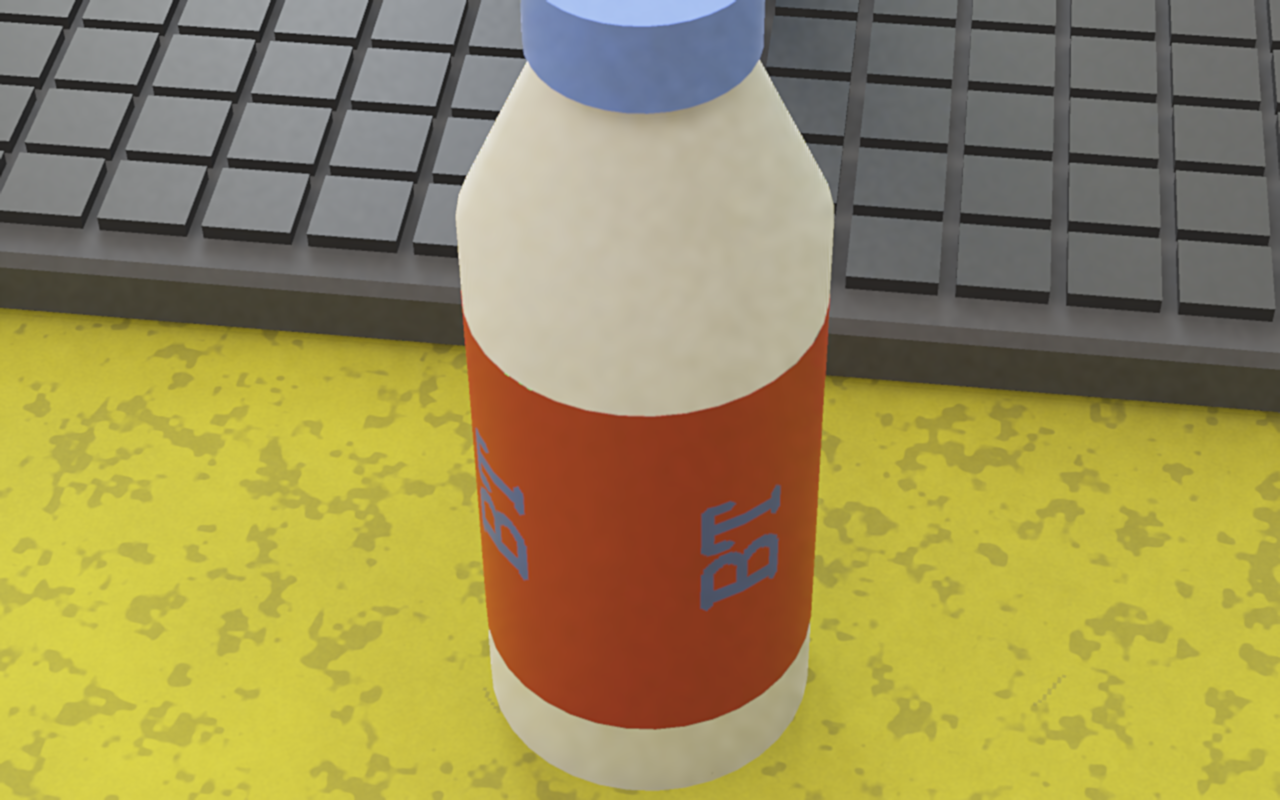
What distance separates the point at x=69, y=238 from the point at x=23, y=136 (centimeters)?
3.2 centimeters or so.
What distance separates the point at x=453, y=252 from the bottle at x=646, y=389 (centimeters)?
13.1 centimeters or so.
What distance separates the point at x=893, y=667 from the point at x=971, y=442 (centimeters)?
5.2 centimeters or so.
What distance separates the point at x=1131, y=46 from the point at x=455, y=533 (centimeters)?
16.5 centimeters or so.
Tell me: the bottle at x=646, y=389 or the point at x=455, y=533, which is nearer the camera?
Going with the bottle at x=646, y=389.
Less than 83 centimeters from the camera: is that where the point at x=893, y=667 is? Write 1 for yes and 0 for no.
1
